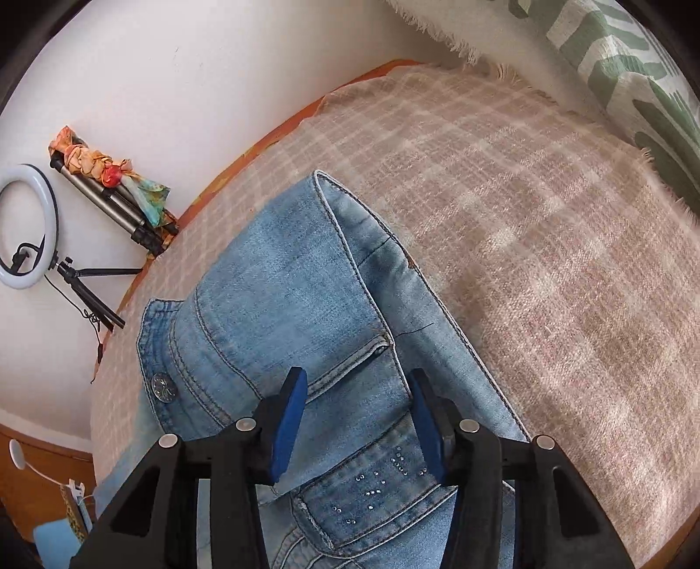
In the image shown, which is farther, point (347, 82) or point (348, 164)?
point (347, 82)

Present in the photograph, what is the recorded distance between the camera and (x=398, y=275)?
0.444 ft

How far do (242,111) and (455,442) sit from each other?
47.5 cm

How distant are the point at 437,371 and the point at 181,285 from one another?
1.004 feet

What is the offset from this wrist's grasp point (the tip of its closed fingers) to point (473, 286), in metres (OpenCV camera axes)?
(0.061, -0.045, 0.002)

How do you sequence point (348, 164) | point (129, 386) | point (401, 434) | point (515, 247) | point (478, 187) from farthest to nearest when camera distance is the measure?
point (129, 386)
point (348, 164)
point (478, 187)
point (515, 247)
point (401, 434)

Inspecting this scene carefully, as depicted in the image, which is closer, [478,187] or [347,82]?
[478,187]

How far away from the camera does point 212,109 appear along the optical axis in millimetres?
298

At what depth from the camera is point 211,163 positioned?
1.213ft

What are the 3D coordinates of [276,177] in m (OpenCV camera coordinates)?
(-0.086, -0.139, 0.272)

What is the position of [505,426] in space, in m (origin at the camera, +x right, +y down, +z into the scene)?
(0.063, 0.051, 0.091)

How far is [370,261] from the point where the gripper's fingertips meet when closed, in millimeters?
58

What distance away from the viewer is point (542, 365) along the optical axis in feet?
0.328

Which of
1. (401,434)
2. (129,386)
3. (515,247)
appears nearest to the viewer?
(401,434)

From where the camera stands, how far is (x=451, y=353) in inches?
4.39

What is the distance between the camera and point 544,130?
0.142 metres

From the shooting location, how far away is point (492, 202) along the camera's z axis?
5.64 inches

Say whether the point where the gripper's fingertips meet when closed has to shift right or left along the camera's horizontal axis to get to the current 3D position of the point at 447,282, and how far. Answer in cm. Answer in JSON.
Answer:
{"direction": "right", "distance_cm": 4.9}

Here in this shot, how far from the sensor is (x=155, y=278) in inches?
13.88

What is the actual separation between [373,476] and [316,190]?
13.7 centimetres

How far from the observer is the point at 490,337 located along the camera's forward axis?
117mm

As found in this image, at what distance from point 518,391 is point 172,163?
0.520m

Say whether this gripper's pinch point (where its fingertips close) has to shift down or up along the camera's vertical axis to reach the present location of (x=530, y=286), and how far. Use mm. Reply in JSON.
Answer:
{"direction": "up", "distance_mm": 44}

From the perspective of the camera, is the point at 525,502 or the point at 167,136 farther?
the point at 167,136

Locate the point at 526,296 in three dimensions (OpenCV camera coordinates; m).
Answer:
(0.086, -0.003, 0.115)

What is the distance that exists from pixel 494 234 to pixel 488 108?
14.9cm

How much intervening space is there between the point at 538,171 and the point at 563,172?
0.019 m
